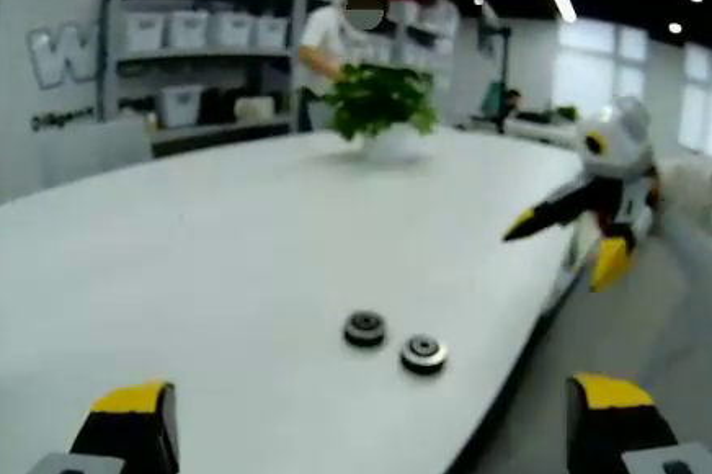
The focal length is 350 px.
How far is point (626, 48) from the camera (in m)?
3.449
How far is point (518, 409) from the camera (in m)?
0.260
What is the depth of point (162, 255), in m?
0.469
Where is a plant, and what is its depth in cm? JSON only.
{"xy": [374, 98], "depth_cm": 93.5}
